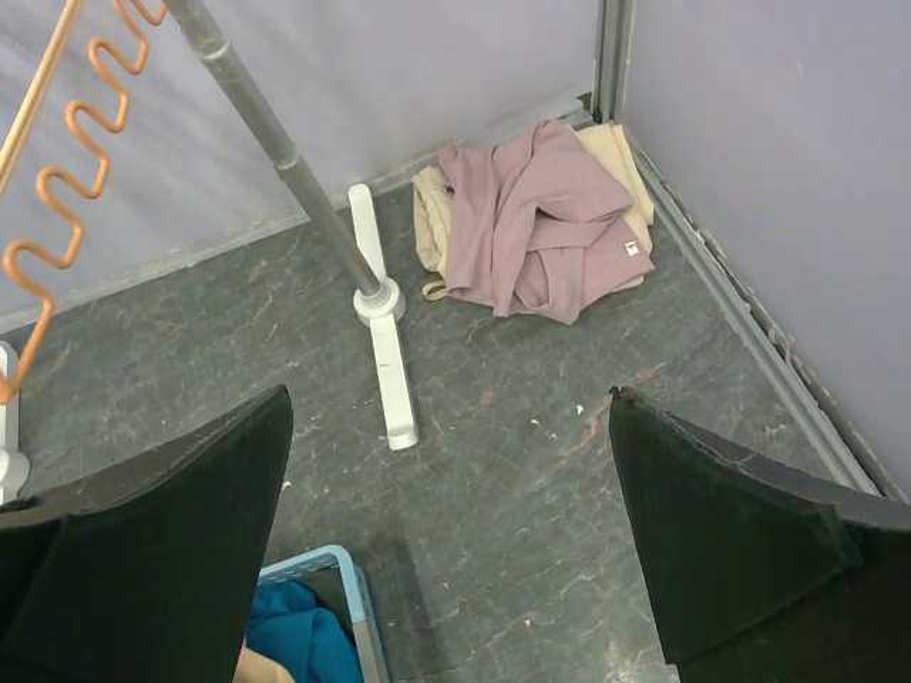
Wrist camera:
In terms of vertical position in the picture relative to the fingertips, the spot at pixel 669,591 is further down.
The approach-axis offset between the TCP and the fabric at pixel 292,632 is 1.3 cm.
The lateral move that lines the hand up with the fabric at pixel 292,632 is 12.2 cm to the left.
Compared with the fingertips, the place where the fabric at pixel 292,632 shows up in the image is lower.
